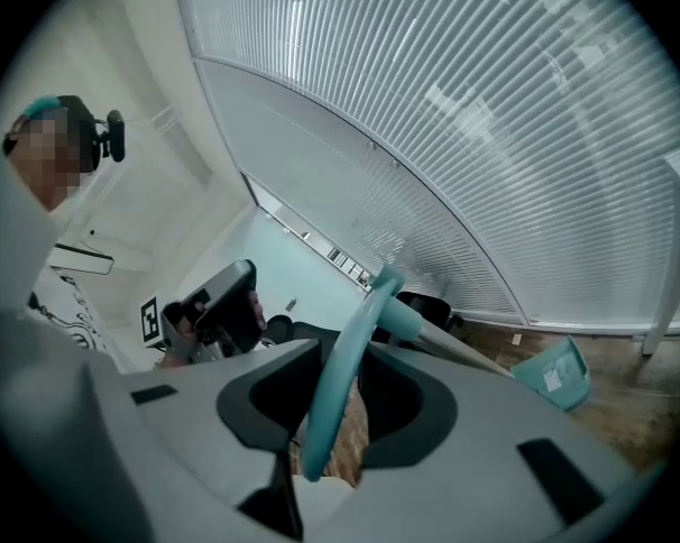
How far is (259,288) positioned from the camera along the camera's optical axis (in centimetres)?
210.4

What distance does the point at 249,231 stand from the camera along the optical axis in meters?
2.152

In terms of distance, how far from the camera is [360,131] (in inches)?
18.02

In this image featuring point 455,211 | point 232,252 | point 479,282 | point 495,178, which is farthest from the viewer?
point 232,252

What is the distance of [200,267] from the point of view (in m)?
1.958

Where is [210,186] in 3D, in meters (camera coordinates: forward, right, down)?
(2.072, -2.017, -1.272)

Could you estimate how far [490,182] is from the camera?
1.073 feet

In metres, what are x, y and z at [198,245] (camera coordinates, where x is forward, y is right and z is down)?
(1.978, -2.001, -0.341)

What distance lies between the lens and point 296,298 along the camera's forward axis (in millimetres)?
2191

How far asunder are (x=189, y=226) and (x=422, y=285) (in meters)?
3.010

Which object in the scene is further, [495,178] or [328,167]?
[328,167]

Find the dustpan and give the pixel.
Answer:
(551, 375)

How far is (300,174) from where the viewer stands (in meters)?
0.906

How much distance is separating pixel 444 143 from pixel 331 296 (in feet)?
6.960

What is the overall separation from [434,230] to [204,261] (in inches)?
103.03

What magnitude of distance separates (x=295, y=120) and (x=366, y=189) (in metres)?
0.436

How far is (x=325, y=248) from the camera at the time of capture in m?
2.533

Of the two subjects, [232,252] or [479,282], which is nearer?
[479,282]
